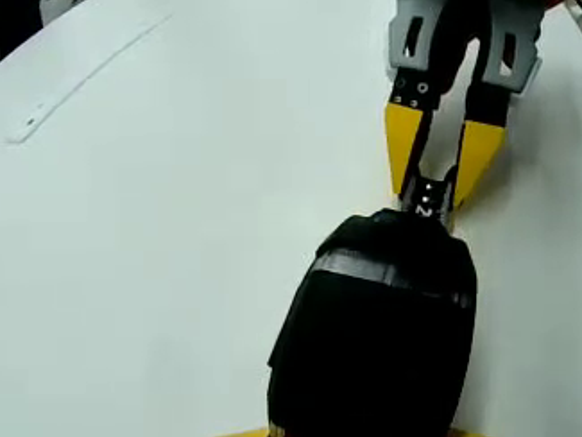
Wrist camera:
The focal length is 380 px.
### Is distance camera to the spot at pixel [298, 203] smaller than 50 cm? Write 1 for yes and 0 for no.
1

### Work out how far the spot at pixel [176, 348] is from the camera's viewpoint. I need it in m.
0.170 m

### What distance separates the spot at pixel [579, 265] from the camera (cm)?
15.9 cm

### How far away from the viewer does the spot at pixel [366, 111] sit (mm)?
264 mm

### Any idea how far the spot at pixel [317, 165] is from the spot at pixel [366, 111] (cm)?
6.5 cm

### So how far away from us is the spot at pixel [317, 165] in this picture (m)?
0.234 m

